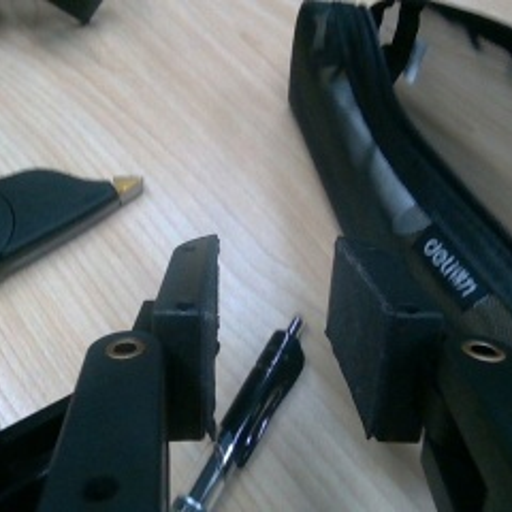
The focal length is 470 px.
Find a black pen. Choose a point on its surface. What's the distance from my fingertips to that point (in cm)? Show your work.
Where the fingertips would meet: pixel (266, 282), depth ~ 11.2 cm
Black pen: pixel (272, 376), depth ~ 16.5 cm
Forward = object depth - fingertip depth = 16.5 - 11.2 = 5.3 cm
Right of the fingertips ~ 0.6 cm
Down from the fingertips ~ 3.7 cm
Distance = sqrt(forward**2 + right**2 + down**2) = sqrt(5.3**2 + 0.6**2 + 3.7**2) = 6.5 cm
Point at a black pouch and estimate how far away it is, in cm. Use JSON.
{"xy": [461, 126], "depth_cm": 26.8}
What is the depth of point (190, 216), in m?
0.212
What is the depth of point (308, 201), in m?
0.225
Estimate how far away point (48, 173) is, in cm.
20.1
